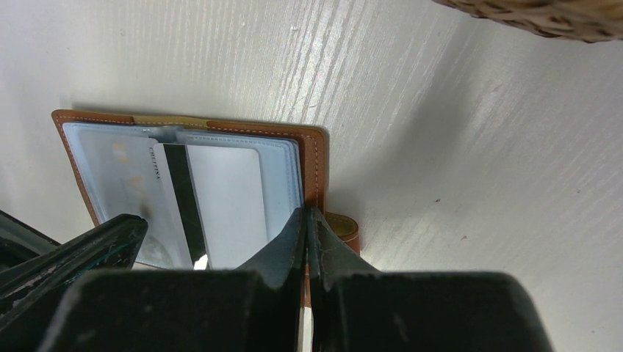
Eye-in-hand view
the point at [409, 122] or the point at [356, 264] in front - The point at [356, 264].
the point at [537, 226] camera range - 12cm.
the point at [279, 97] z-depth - 14cm.
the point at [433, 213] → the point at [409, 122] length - 4cm.
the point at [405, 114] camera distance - 12cm.
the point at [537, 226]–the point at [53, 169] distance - 28cm.
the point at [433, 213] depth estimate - 13cm.
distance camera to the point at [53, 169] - 21cm.
